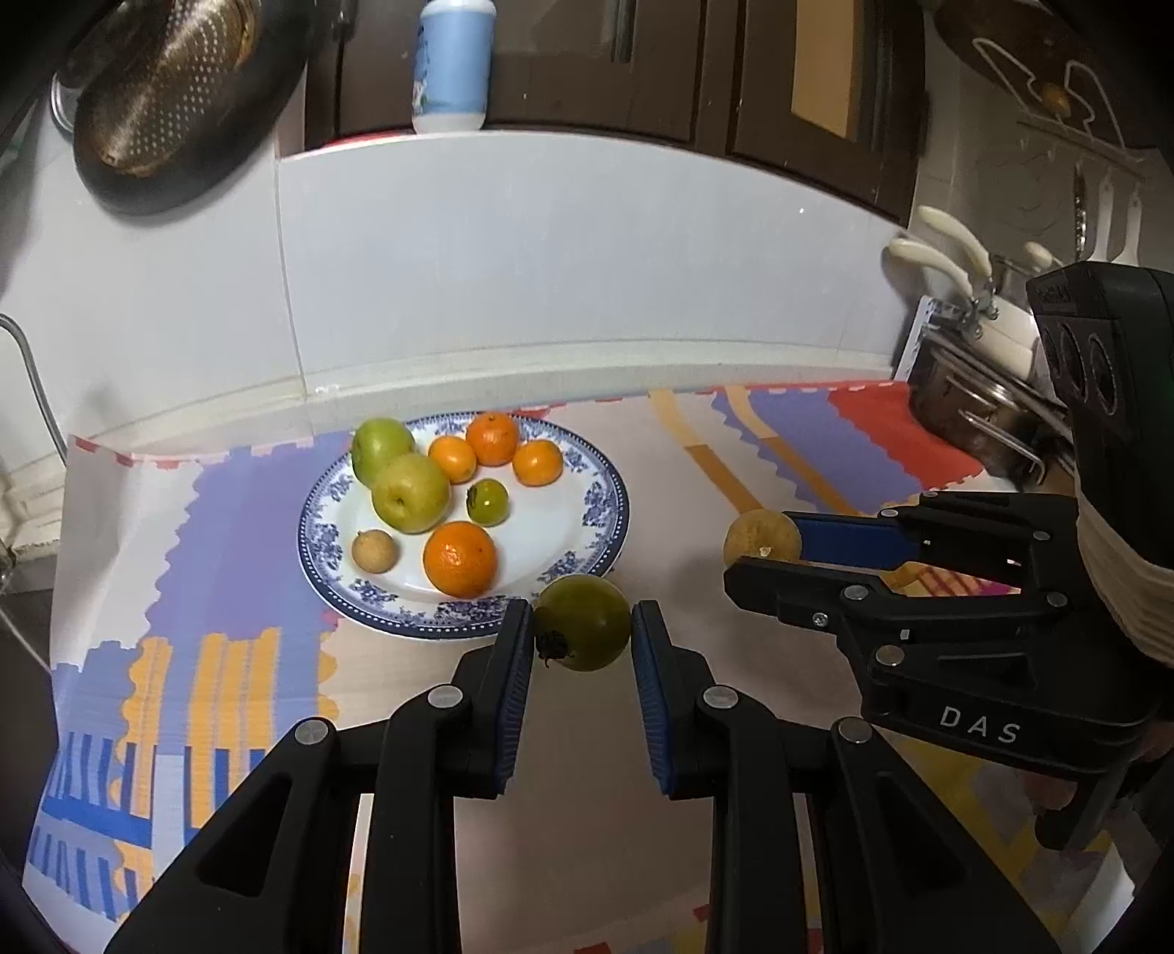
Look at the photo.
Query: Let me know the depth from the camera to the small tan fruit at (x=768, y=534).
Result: 0.146 m.
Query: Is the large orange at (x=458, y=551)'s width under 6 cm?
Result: Yes.
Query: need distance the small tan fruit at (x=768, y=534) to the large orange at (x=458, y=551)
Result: 0.147 m.
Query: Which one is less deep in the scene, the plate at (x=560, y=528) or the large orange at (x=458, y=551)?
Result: The large orange.
